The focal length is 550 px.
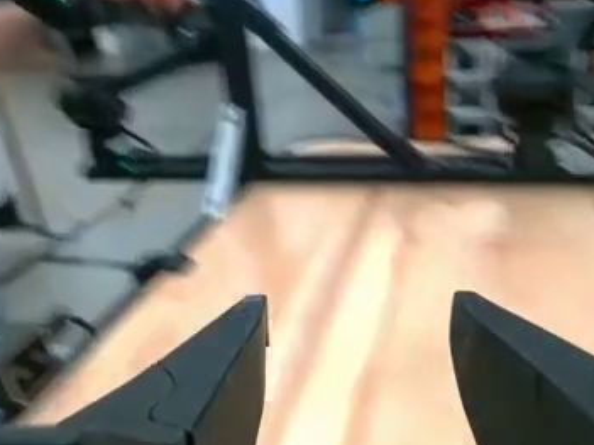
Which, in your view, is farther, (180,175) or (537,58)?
(180,175)

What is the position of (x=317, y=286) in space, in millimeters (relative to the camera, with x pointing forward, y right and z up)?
(498, 18, -58)

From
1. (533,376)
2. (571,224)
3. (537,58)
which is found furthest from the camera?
(537,58)

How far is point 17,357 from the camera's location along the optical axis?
0.373m

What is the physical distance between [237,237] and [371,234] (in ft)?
0.483

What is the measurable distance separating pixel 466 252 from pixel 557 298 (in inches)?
3.99

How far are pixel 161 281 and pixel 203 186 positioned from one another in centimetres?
27.2

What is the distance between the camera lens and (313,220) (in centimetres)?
63.1

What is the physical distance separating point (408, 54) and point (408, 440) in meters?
2.566

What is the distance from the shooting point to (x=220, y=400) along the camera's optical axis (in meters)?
0.069

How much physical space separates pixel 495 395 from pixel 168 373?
5.1 cm

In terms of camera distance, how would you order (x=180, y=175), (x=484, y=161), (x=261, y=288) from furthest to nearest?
(x=180, y=175) > (x=484, y=161) > (x=261, y=288)

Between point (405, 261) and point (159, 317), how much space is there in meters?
0.232

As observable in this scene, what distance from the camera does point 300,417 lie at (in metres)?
0.354

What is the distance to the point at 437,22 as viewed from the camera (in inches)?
97.59

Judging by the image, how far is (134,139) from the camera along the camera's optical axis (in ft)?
2.767

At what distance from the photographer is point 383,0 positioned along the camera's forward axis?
2.683 m

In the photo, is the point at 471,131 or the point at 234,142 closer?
the point at 234,142

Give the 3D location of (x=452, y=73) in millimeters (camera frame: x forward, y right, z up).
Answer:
(2533, 723, 692)

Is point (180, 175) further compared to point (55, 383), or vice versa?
point (180, 175)

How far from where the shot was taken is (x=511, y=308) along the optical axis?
1.431ft

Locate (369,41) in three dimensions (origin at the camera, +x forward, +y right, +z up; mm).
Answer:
(2837, 377, 940)

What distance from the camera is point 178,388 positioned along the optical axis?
0.067m
